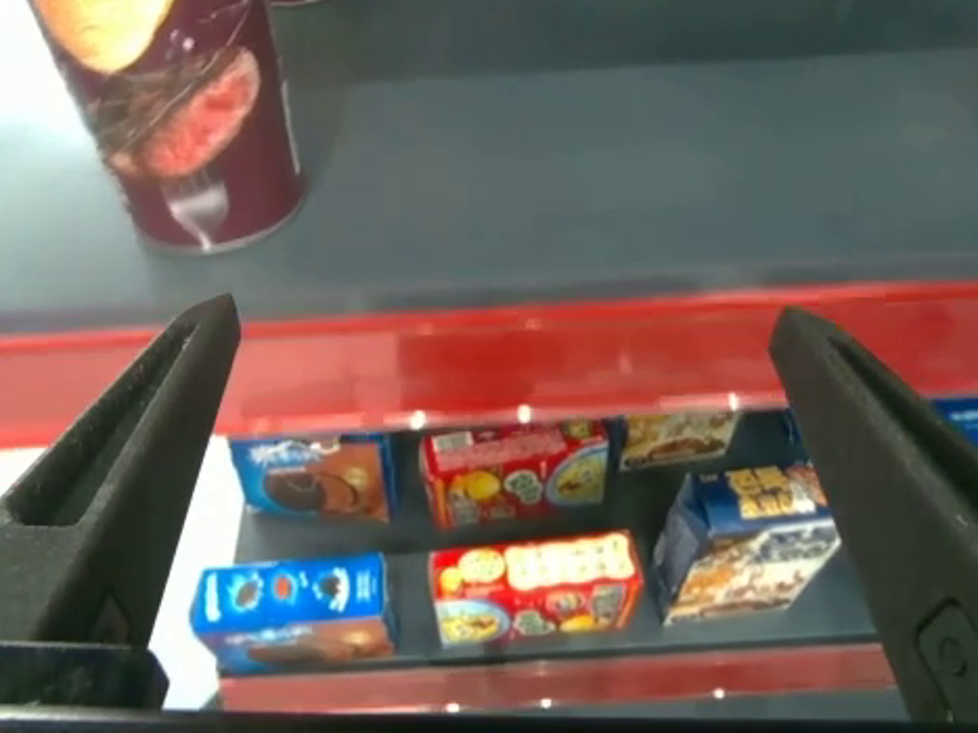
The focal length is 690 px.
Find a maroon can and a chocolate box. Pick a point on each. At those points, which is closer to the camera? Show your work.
Maroon can: at (160, 40), depth ≈ 18.4 cm
Chocolate box: at (294, 614), depth ≈ 46.8 cm
Compare the depths: 18.4 < 46.8
Closer to the camera: maroon can
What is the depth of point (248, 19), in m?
0.193
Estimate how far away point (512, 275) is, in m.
0.219
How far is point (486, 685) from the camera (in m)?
0.535
